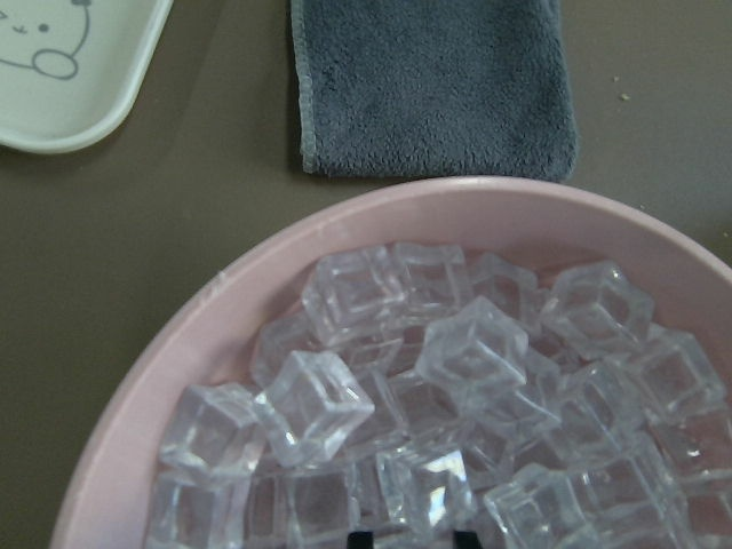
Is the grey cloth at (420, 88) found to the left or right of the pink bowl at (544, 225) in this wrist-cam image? left
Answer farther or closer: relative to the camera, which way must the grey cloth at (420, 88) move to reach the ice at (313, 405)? closer
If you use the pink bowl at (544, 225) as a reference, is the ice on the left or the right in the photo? left
